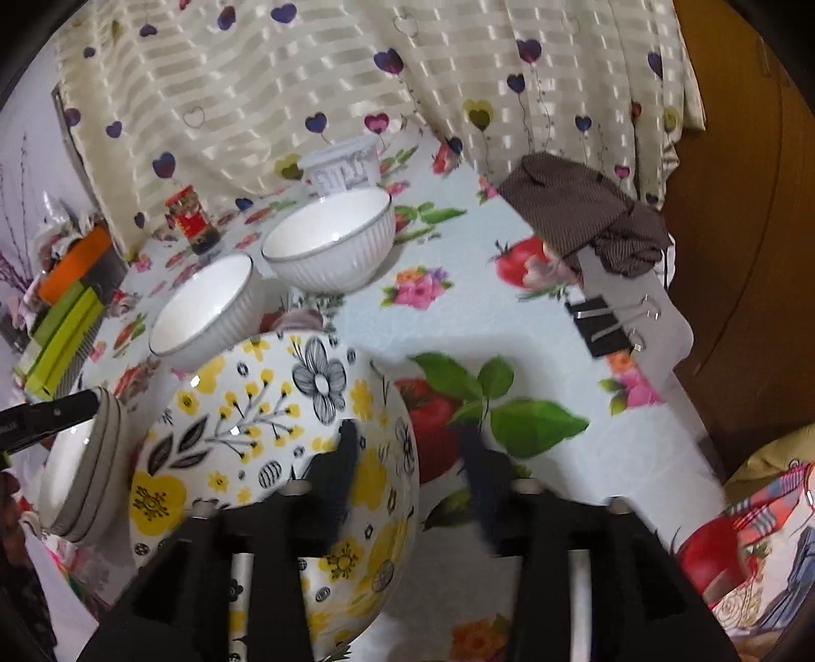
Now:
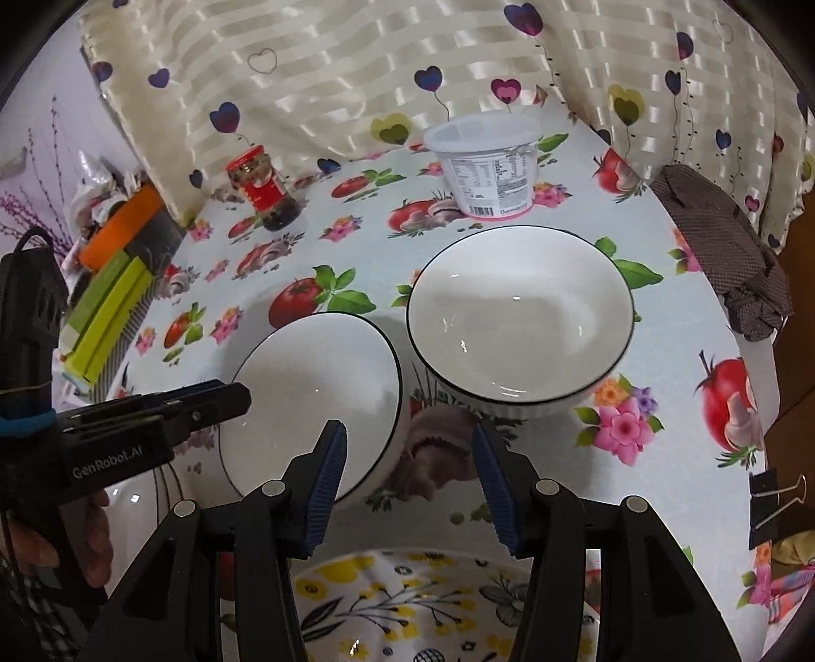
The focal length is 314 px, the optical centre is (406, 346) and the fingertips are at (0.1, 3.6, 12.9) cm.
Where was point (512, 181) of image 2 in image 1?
[356, 180]
